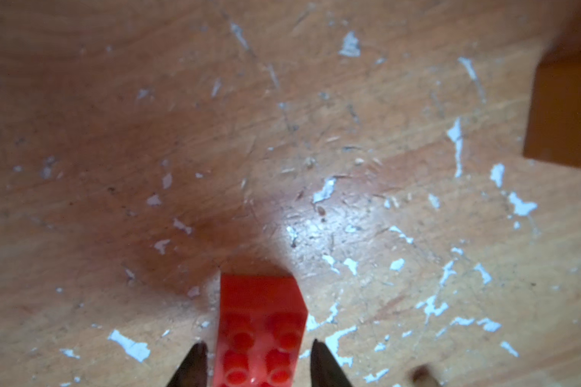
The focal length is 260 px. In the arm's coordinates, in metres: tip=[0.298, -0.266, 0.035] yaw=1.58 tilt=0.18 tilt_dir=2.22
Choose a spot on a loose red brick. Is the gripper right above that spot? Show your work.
Loose red brick: pixel (260, 357)
Where the gripper would land: (254, 354)
Gap right in the image ≈ 0.001 m
Gap up in the image ≈ 0.003 m
Image right, in the arm's axes = (cos(yaw), sin(yaw)) = (cos(1.58), sin(1.58)) = (-0.009, 1.000)
Image up, in the arm's axes = (-sin(yaw), cos(yaw)) = (-1.000, -0.009)
Move = gap right × image right + gap up × image up = 0.001 × (-0.009, 1.000) + 0.003 × (-1.000, -0.009) = (-0.003, 0.001) m
New position = tip + move = (0.298, -0.266) + (-0.003, 0.001) = (0.295, -0.265) m
Distance to move = √((-0.003)² + 0.001²) = 0.003 m
Lined up (within 0.02 m)? 0.003 < 0.02, so yes
